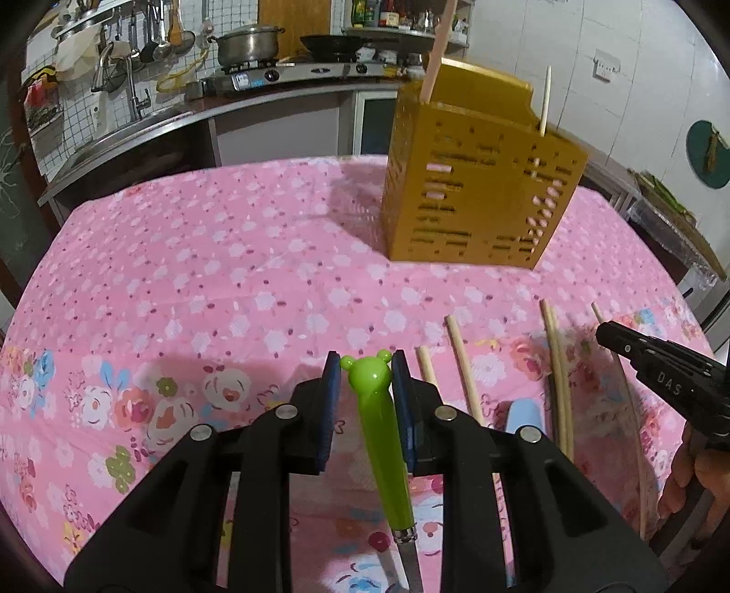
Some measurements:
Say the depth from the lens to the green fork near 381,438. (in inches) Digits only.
3.9

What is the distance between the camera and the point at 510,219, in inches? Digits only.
7.9

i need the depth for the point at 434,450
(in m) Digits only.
0.064

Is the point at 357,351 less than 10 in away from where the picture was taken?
Yes

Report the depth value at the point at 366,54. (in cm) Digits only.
118.9

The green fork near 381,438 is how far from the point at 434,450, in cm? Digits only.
4.0

